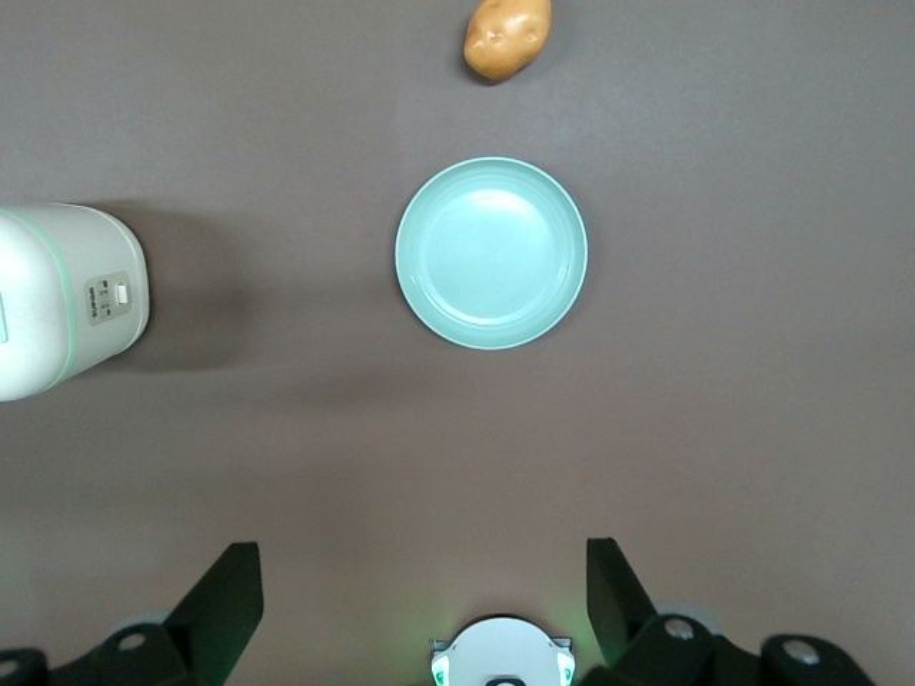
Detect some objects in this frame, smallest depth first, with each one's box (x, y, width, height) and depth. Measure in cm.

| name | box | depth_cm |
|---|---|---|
| white round device | [0, 204, 149, 196] | 46.3 |
| brown potato | [463, 0, 89, 80] | 49.3 |
| turquoise plate | [396, 157, 192, 193] | 58.2 |

